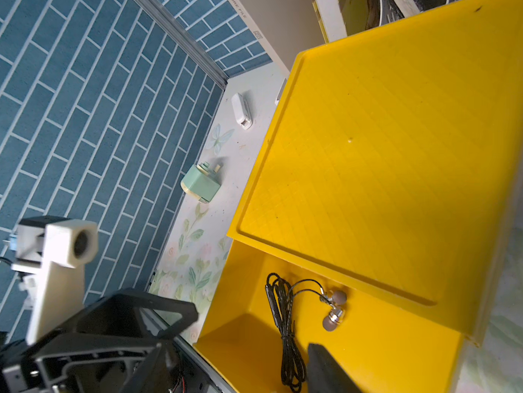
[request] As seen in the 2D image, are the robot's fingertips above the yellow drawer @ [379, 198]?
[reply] Nope.
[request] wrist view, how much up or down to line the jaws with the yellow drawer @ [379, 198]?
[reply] In the gripper frame, the vertical correction needed to align with the yellow drawer @ [379, 198] is 1.8 centimeters up.
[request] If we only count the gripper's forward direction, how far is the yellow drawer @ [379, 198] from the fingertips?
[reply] The along-axis distance from the fingertips to the yellow drawer @ [379, 198] works out to 9.6 centimeters.
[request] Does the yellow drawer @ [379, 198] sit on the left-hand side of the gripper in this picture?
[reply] nope
